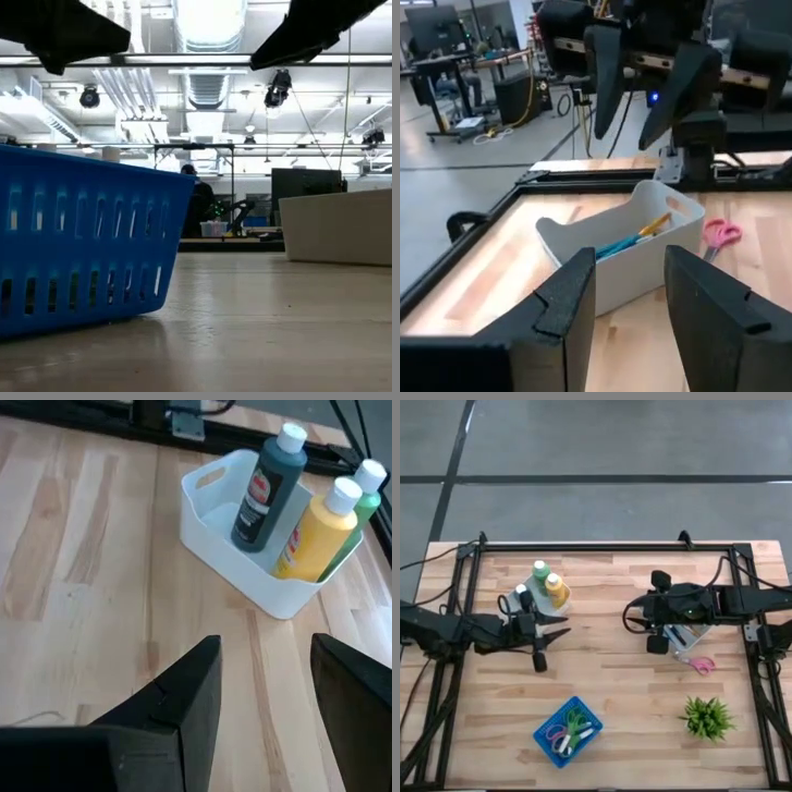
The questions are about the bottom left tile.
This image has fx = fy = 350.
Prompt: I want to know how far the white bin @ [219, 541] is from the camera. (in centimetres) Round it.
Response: 39 cm

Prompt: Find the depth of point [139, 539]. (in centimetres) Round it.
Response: 44 cm

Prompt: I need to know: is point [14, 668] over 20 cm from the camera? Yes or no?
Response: Yes

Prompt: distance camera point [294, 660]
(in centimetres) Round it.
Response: 38 cm

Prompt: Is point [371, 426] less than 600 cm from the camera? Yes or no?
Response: Yes

